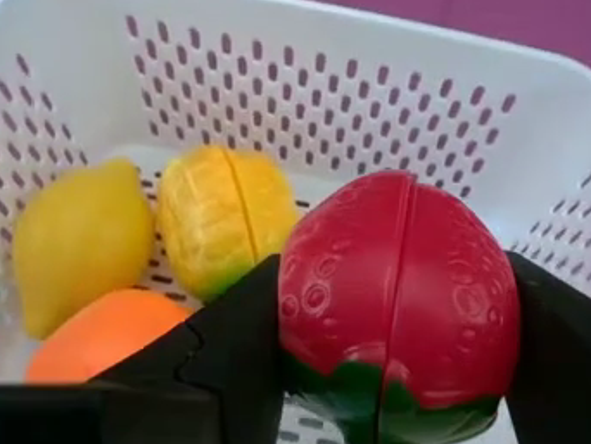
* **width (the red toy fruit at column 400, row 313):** 35 millimeters
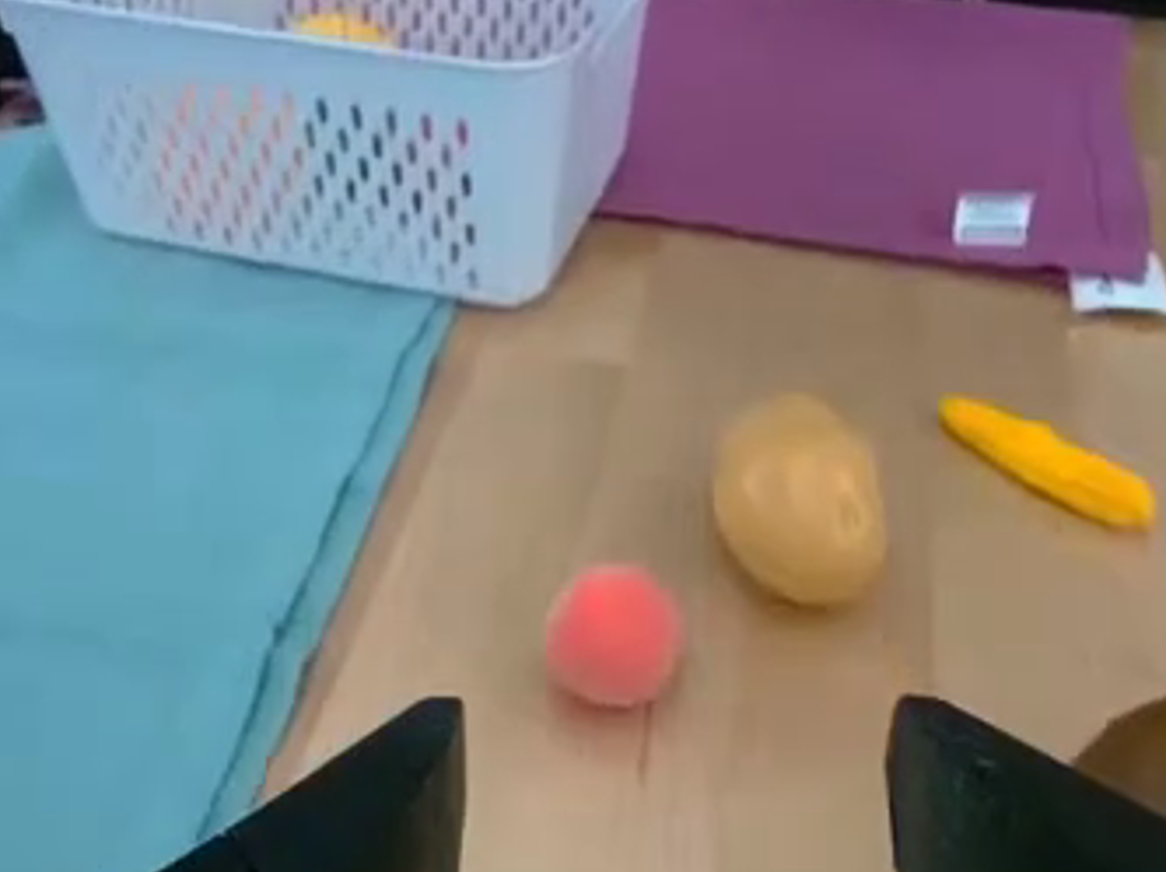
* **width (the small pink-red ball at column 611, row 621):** 29 millimeters
